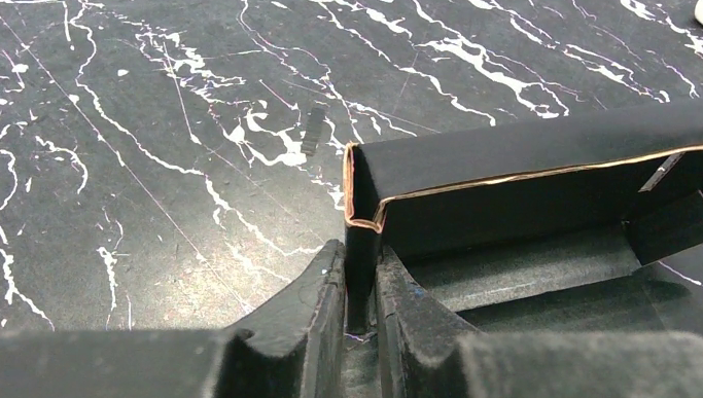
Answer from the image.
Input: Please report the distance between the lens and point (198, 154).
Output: 209 millimeters
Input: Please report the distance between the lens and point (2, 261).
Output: 173 millimeters
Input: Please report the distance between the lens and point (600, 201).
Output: 148 millimeters
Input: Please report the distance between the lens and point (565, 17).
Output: 303 millimeters
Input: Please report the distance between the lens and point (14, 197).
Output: 189 millimeters
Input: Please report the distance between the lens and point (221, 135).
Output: 218 millimeters
